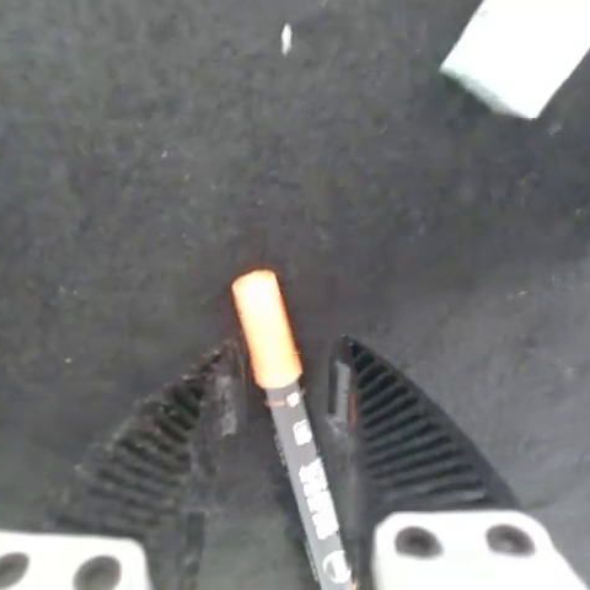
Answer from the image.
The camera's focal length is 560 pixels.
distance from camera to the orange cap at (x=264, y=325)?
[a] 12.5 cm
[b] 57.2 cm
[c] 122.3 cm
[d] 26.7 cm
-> [a] 12.5 cm
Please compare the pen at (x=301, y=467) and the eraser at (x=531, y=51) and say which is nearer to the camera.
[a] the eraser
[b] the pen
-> [a] the eraser
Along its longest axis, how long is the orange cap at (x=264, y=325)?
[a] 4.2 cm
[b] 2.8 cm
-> [b] 2.8 cm
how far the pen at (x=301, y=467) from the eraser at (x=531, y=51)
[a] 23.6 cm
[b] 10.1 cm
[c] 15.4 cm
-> [b] 10.1 cm
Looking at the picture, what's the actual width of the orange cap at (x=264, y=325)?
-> 1.1 cm
